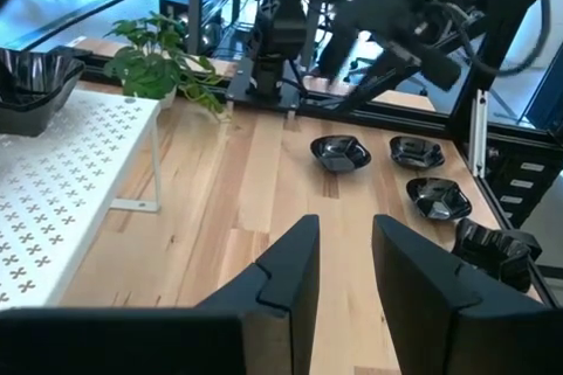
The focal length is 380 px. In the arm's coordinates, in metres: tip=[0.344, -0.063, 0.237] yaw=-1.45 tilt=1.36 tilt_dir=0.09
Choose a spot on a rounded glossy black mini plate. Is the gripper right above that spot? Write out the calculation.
Rounded glossy black mini plate: pixel (341, 153)
Where the gripper would land: below the picture
Gap right in the picture ≈ 0.055 m
Gap up in the picture ≈ 0.392 m
Picture right, in the arm's axes = (cos(yaw), sin(yaw)) = (cos(-1.45), sin(-1.45)) = (0.121, -0.993)
Picture up, in the arm's axes = (-sin(yaw), cos(yaw)) = (0.993, 0.121)
Move = gap right × picture right + gap up × picture up = 0.055 × (0.121, -0.993) + 0.392 × (0.993, 0.121) = (0.396, -0.007) m
Goal = tip + move = (0.344, -0.063) + (0.396, -0.007) = (0.740, -0.070) m
Length of the move = √(0.396² + (-0.007)²) = 0.396 m
Lined up (within 0.02 m)? 0.396 ≥ 0.02, so no
